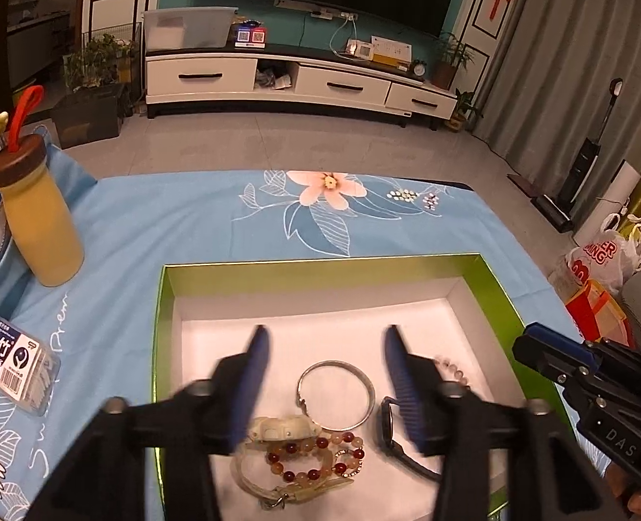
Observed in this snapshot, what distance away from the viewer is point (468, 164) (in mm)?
1810

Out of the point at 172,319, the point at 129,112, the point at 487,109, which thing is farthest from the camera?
the point at 487,109

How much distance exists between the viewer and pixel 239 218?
333 millimetres

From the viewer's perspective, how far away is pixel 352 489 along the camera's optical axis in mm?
170

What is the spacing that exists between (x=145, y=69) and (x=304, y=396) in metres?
1.700

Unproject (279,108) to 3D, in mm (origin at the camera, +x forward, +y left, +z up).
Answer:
(1632, 248, 908)

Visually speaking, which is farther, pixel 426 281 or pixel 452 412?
pixel 426 281

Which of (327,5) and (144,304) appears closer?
(144,304)

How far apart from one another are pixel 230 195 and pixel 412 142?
1.748 meters

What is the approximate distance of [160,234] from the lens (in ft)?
0.947

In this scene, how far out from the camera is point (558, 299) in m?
0.364

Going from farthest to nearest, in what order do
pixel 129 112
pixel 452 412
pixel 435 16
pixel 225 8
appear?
1. pixel 435 16
2. pixel 129 112
3. pixel 225 8
4. pixel 452 412

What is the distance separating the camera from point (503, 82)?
1881 millimetres

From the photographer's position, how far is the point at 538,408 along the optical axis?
62 millimetres

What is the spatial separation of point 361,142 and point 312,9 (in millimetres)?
952

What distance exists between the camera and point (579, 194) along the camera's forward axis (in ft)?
4.828

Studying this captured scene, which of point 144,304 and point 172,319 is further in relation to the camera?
point 144,304

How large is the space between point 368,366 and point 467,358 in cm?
10.8

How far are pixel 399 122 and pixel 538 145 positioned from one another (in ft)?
3.718

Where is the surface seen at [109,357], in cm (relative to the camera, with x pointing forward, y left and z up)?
(19.2, 17.3, -8.0)

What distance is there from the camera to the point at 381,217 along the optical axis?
0.391 m

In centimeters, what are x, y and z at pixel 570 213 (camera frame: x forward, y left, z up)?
(156.6, -176.2, 32.4)

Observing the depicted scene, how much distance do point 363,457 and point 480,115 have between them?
2.844m
